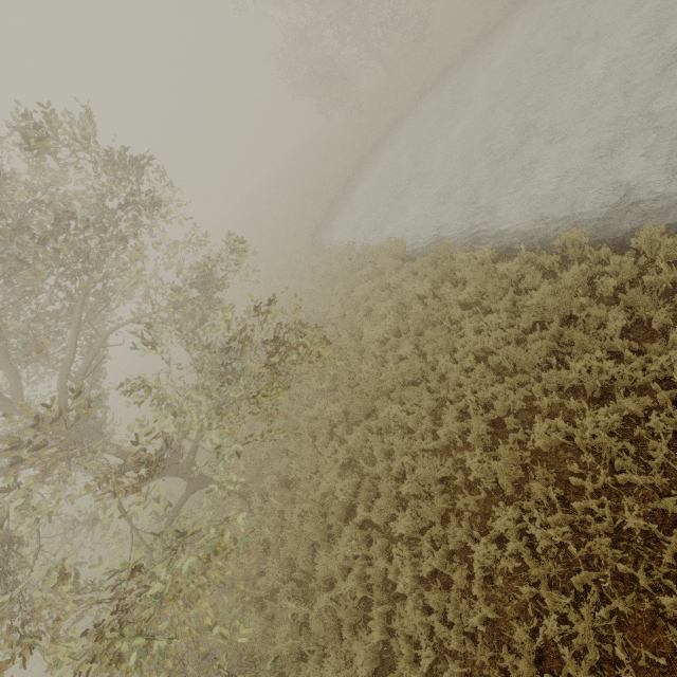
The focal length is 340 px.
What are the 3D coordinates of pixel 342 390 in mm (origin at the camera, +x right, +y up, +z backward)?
(110, -1561, -10094)

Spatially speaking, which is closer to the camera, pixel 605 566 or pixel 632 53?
pixel 605 566

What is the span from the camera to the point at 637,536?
4562 millimetres

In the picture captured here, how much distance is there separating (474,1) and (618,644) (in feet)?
112

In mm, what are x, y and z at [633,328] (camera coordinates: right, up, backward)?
(5208, 178, -5984)

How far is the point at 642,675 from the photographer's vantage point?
3928mm

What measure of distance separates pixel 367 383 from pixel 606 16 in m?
16.2

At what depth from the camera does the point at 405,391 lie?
8141 mm

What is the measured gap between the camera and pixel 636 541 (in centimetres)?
455

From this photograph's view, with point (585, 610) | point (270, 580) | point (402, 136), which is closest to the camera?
point (585, 610)

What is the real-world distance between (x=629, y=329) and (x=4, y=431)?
1192 cm

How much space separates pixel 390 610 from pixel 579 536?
136 inches

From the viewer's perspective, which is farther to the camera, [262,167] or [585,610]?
[262,167]

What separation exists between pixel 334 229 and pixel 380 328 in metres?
10.2

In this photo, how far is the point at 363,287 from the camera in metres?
11.8

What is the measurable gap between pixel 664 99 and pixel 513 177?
3646 mm

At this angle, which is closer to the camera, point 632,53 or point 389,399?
point 389,399

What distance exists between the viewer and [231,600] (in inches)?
325

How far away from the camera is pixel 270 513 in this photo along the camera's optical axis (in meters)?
8.78

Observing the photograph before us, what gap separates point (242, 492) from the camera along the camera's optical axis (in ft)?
32.8

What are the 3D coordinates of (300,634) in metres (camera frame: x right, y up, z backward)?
(-0.77, -6.10, -6.98)

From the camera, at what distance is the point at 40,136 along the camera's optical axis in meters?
5.36

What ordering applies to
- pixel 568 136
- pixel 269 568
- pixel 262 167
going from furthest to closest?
1. pixel 262 167
2. pixel 568 136
3. pixel 269 568
